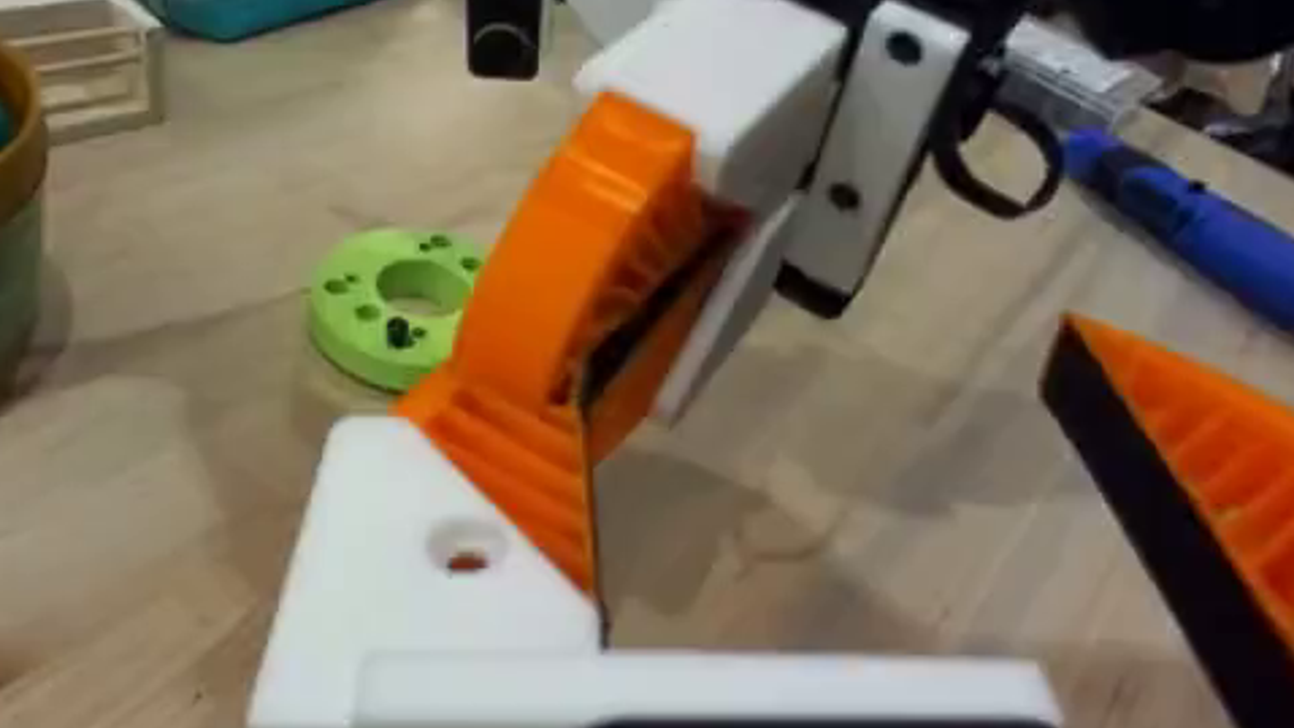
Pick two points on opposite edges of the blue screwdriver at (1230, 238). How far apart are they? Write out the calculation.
Actual size ≈ 4.6 cm
Edge pixels: (1207, 277), (1246, 212)
Size in pixels = √((1246 - 1207)² + (277 - 212)²) = 76 px
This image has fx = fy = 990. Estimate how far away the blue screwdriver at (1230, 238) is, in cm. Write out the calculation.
Distance = focal length × actual size / size in pixels = 990 × 4.6 / 76 = 59.9 cm
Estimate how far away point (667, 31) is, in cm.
18.2
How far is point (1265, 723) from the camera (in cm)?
12.1
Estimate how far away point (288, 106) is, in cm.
52.8
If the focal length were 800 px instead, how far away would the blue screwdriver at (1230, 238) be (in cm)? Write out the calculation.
Distance = focal length × actual size / size in pixels = 800 × 4.6 / 76 = 48.4 cm
